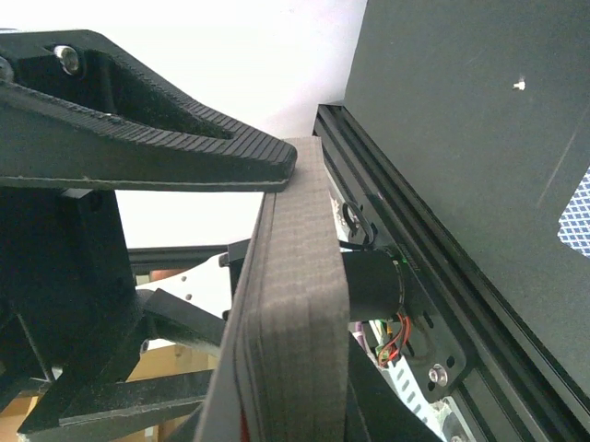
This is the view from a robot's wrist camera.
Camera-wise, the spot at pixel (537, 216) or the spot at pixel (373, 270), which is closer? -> spot at pixel (537, 216)
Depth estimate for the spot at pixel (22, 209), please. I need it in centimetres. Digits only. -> 9.0
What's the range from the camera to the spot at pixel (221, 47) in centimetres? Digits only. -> 46.7
